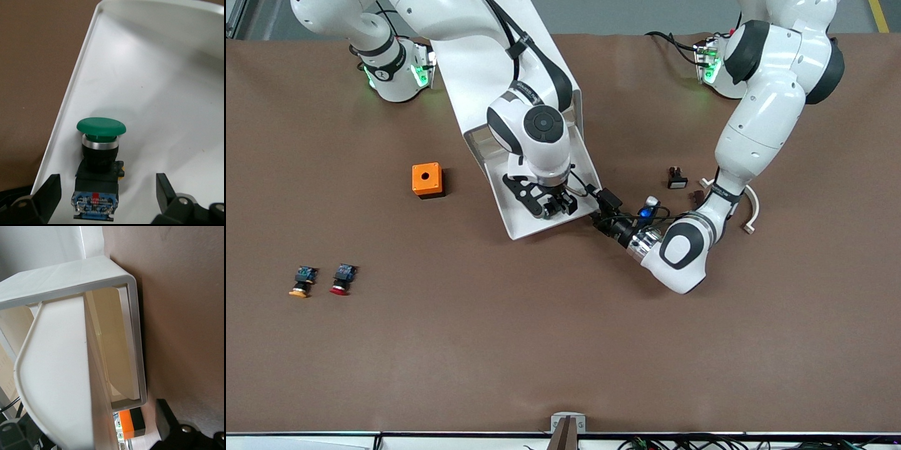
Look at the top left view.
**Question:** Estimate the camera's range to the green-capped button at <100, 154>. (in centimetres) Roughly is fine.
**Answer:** 17 cm

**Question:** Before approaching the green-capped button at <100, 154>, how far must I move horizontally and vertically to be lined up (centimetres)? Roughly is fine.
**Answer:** left: 1 cm, then up: 2 cm

